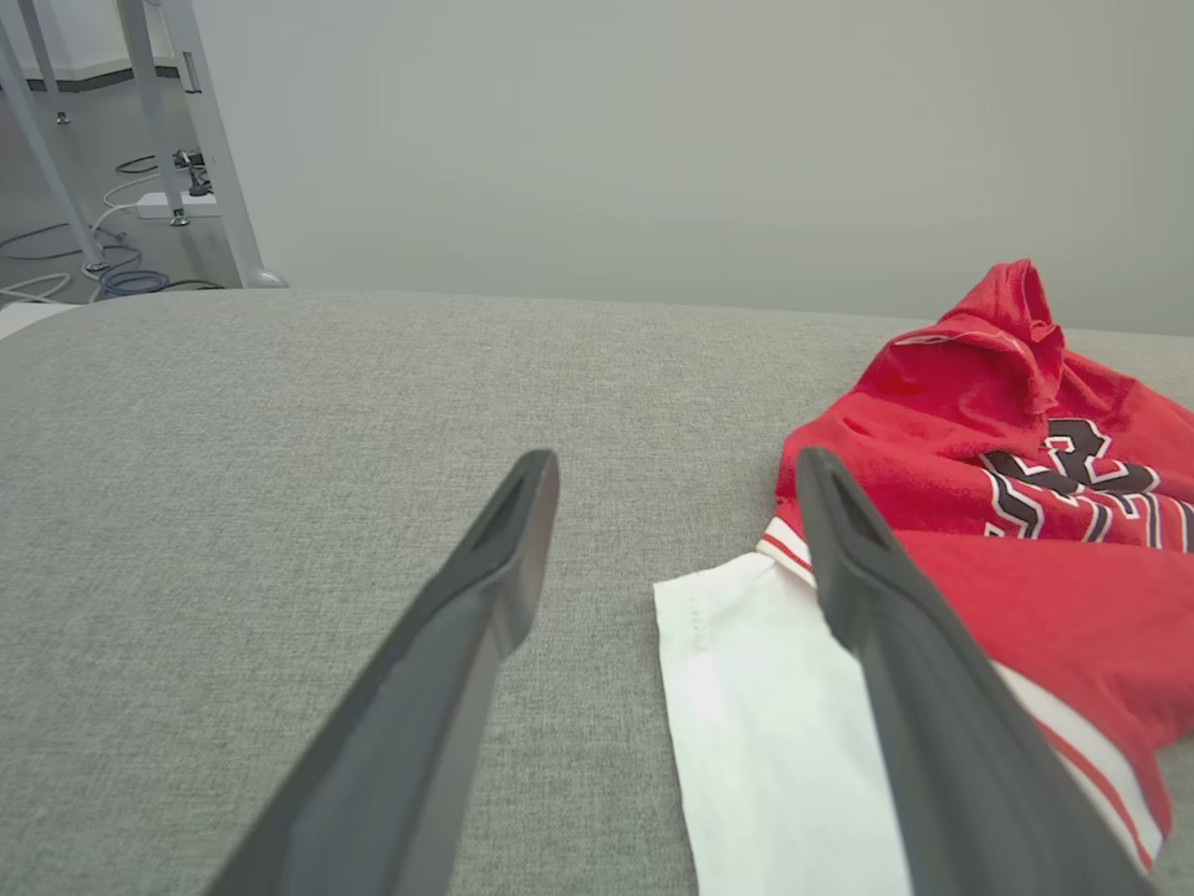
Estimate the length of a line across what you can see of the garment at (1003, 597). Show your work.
Physical size ≈ 21.1 cm
Edges: (862, 377), (1161, 843)
Apparent size = √((1161 − 862)² + (843 − 377)²) = 554 px
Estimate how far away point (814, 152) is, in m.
0.582
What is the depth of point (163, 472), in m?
0.247
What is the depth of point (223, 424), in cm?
27.3
